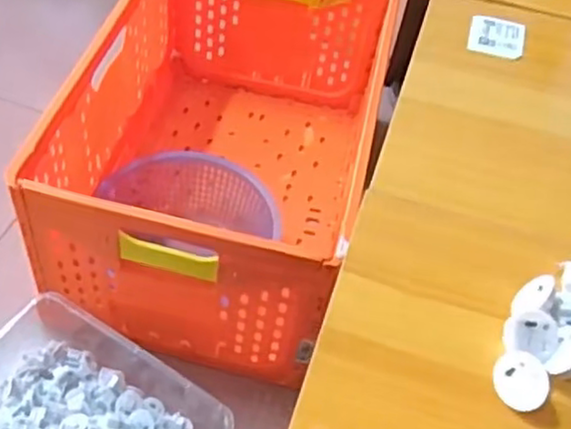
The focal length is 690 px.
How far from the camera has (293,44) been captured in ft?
4.161

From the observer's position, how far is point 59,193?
2.524 ft

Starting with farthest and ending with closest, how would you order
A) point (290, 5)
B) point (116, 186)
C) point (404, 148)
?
point (290, 5), point (116, 186), point (404, 148)

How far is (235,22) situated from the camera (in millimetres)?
1259

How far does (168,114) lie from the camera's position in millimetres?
1292

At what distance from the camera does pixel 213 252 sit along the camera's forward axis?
77.9 centimetres

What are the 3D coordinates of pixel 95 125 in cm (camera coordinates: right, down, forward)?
(-29.0, -13.5, 103.4)

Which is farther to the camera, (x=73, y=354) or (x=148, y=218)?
(x=73, y=354)

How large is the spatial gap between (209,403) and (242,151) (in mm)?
548

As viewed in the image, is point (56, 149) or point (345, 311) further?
point (56, 149)

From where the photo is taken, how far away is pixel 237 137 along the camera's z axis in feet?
4.128

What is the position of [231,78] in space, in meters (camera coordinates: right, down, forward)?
(-0.105, -0.260, 1.328)

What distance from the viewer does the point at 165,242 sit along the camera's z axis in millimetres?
787

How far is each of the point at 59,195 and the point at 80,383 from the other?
241mm

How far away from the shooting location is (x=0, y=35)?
5.270 ft

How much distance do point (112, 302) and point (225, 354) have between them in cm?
16.9

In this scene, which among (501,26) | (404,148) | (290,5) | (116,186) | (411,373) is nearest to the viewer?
(411,373)

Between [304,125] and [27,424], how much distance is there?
0.743 m

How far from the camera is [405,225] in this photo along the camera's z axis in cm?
50.6

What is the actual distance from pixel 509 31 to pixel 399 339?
14.67 inches

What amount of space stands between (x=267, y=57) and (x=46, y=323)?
649 mm

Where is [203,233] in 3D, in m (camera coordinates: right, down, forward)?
(-0.093, 0.021, 0.776)

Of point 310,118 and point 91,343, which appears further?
point 310,118
